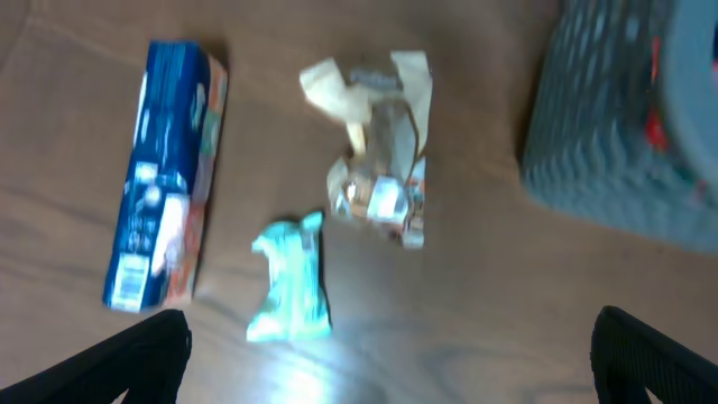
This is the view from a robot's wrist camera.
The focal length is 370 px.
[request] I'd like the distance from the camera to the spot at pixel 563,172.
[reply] 29.5cm
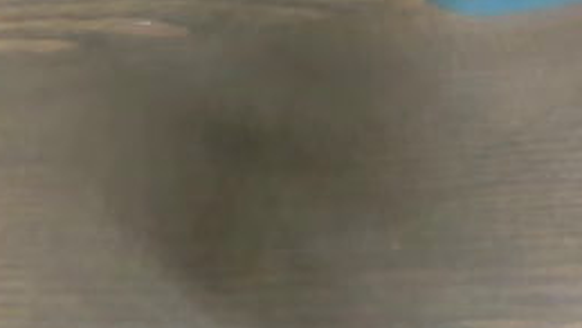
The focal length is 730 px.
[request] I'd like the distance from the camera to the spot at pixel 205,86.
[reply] 36.6cm
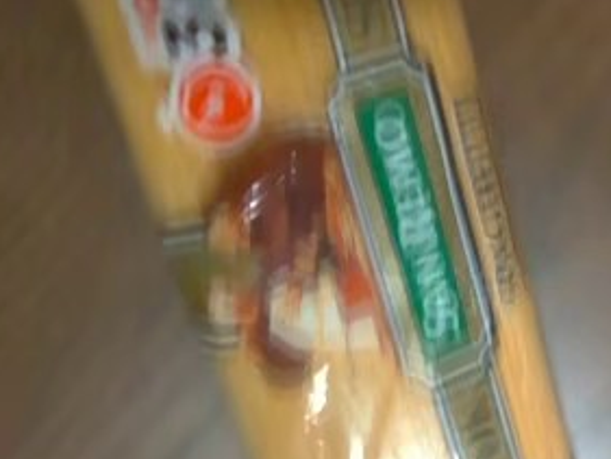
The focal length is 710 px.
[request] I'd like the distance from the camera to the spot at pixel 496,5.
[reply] 17.5cm
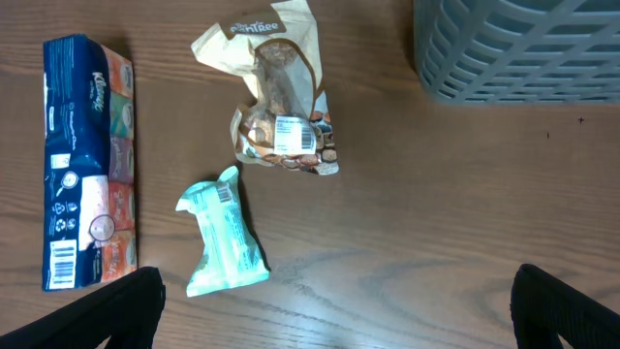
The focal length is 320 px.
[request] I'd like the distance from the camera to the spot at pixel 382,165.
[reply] 35.6cm
